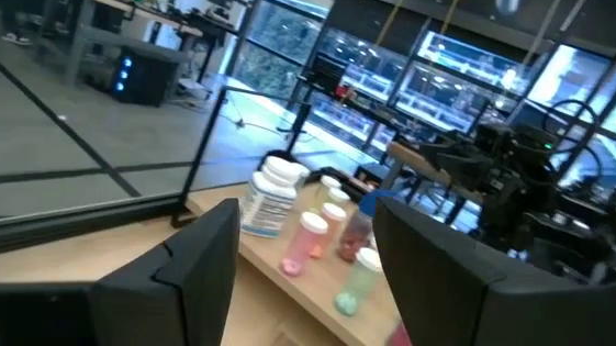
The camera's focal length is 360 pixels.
The wide white cap near x=312, y=221 is at a depth of 34.0 centimeters.
In the wrist camera view, aligning the jaws with the wide white cap near x=312, y=221 takes a move of 2.6 centimeters to the right and 12.3 centimeters down.
